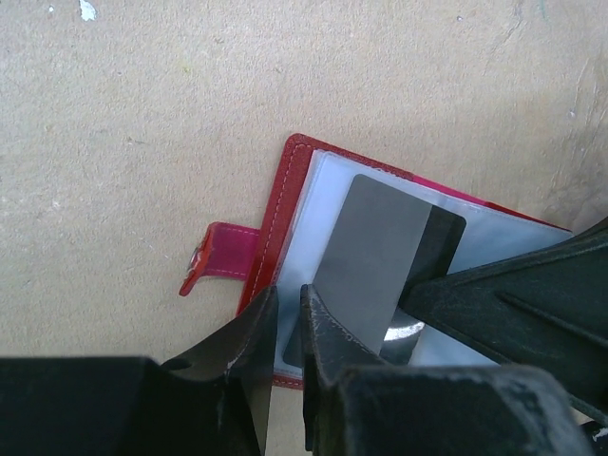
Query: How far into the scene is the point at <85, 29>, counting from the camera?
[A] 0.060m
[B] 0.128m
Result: [B]
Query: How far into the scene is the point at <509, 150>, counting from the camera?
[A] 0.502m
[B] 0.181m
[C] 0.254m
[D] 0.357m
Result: [B]
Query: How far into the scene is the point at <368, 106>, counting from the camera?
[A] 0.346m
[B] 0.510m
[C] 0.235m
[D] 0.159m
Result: [D]
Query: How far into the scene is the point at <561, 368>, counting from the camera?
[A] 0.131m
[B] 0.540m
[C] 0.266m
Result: [A]
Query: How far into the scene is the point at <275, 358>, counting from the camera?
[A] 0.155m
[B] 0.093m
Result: [A]
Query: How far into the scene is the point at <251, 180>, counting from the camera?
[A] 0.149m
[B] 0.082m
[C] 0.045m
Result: [A]
